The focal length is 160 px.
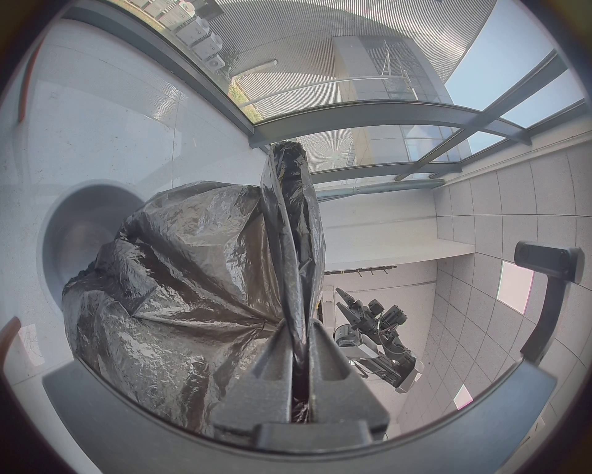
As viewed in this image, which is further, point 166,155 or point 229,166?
point 229,166

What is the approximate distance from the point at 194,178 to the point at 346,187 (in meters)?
2.729

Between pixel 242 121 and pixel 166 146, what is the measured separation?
0.631 meters

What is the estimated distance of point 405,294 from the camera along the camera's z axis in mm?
3580

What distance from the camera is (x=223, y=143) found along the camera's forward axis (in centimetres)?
78.2

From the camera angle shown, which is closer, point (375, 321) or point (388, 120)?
point (375, 321)

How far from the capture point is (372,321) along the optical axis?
406mm

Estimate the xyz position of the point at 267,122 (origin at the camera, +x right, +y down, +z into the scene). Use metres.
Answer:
(-0.213, -0.847, 1.020)

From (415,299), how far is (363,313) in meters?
4.566

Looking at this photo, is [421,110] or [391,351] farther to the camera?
[421,110]

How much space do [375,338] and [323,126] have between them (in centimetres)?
118.1

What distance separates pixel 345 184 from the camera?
110.65 inches

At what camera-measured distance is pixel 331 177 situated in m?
2.248

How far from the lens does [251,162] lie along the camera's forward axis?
1110mm

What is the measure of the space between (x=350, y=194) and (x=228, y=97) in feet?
8.282

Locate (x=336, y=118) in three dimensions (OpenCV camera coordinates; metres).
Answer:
(0.271, -0.800, 0.915)

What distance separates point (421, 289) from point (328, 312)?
2653 millimetres

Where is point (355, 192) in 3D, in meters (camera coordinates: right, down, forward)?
(1.082, -0.821, 2.783)

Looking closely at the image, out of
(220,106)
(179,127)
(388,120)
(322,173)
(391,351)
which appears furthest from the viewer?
(322,173)

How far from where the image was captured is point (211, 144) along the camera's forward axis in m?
0.686

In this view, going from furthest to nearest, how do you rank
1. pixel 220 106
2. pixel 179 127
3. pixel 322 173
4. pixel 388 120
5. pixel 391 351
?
pixel 322 173, pixel 388 120, pixel 220 106, pixel 179 127, pixel 391 351

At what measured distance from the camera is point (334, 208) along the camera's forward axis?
3173 millimetres

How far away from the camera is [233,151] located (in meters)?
0.884
